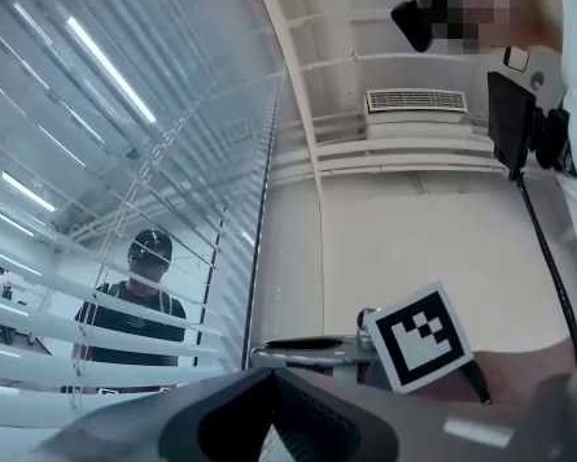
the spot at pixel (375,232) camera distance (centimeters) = 174
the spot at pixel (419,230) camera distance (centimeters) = 169
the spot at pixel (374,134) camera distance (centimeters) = 169
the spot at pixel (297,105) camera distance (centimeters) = 101
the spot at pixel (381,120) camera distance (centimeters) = 160
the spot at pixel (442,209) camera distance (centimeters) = 176
